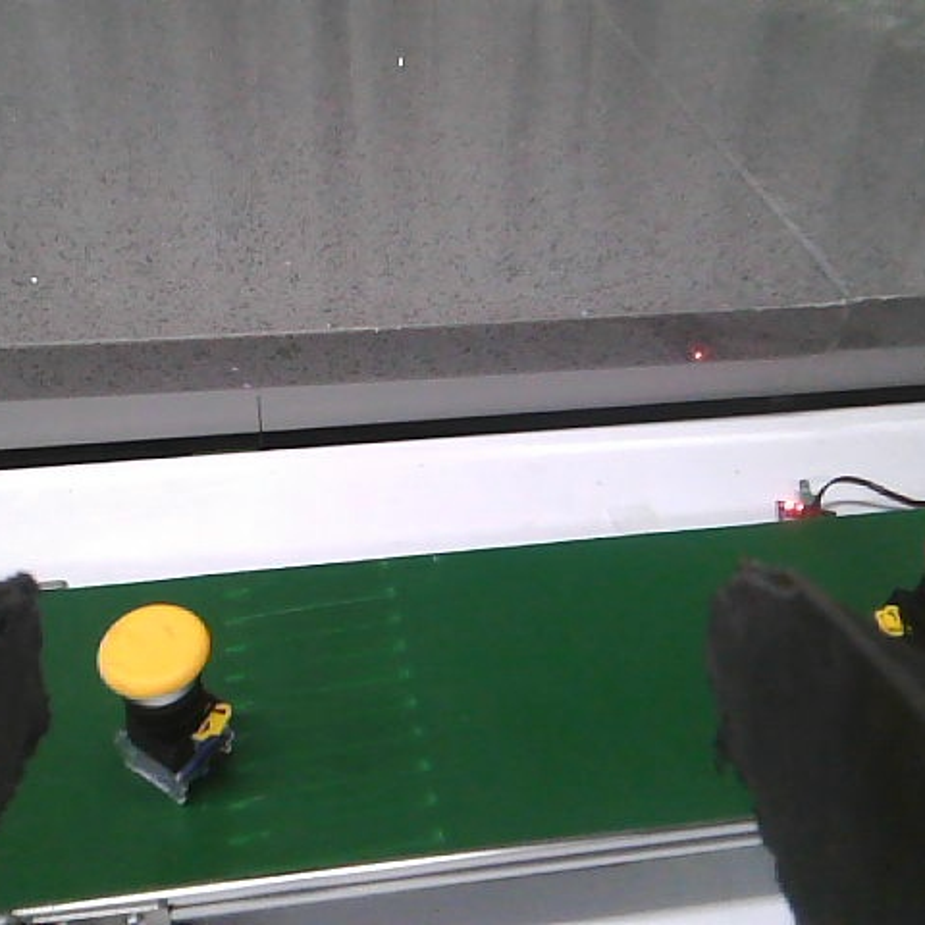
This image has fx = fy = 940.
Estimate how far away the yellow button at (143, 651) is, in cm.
32.5
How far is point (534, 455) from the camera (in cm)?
61.4
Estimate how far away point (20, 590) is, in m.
0.096
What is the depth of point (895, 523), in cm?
46.8
